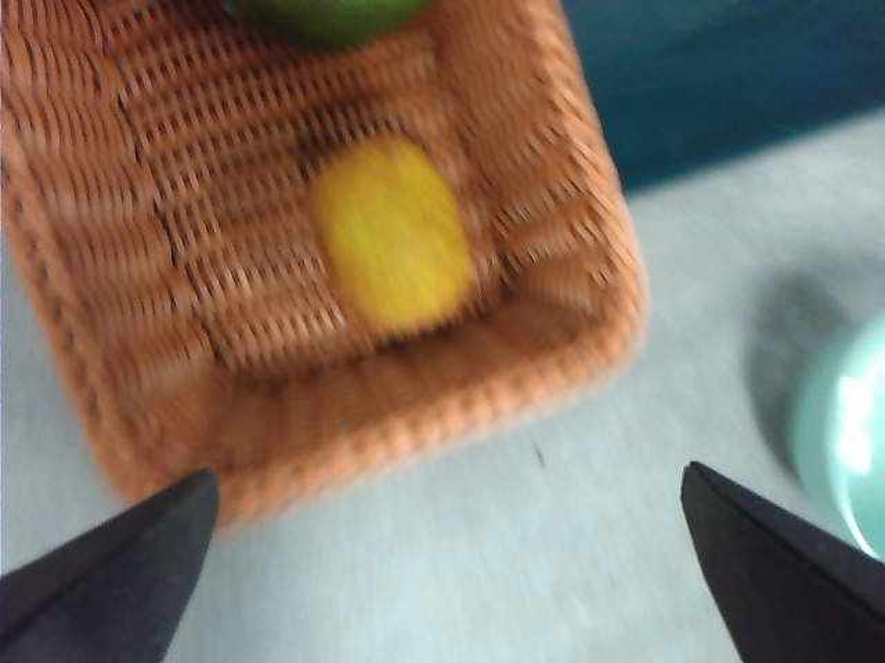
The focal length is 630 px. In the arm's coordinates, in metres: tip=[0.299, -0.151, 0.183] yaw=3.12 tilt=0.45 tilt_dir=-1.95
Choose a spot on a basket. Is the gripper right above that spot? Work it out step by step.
Basket: pixel (555, 347)
Going straight down, the gripper lands at: (410, 436)
Offset right in the image: about 0.054 m
Offset up in the image: about 0.031 m
Image right, in the arm's axes = (cos(yaw), sin(yaw)) = (cos(3.12), sin(3.12)) = (-1.000, 0.022)
Image up, in the arm's axes = (-sin(yaw), cos(yaw)) = (-0.022, -1.000)
Move = offset right * image right + offset up * image up = 0.054 * (-1.000, 0.022) + 0.031 * (-0.022, -1.000) = (-0.055, -0.030) m
New position = tip + move = (0.299, -0.151) + (-0.055, -0.030) = (0.244, -0.181) m
Length of the move = sqrt((-0.055)^2 + (-0.030)^2) = 0.063 m
Lined up (within 0.02 m)? 0.063 >= 0.02, so no
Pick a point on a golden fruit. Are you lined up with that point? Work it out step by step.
Golden fruit: pixel (390, 235)
Going straight down, the gripper lands at: (410, 436)
Offset right in the image: about -0.007 m
Offset up in the image: about 0.071 m
Image right, in the arm's axes = (cos(yaw), sin(yaw)) = (cos(3.12), sin(3.12)) = (-1.000, 0.022)
Image up, in the arm's axes = (-sin(yaw), cos(yaw)) = (-0.022, -1.000)
Move = offset right * image right + offset up * image up = -0.007 * (-1.000, 0.022) + 0.071 * (-0.022, -1.000) = (0.005, -0.071) m
New position = tip + move = (0.299, -0.151) + (0.005, -0.071) = (0.304, -0.222) m
Length of the move = sqrt(0.005^2 + (-0.071)^2) = 0.071 m
Lined up (within 0.02 m)? 0.071 >= 0.02, so no
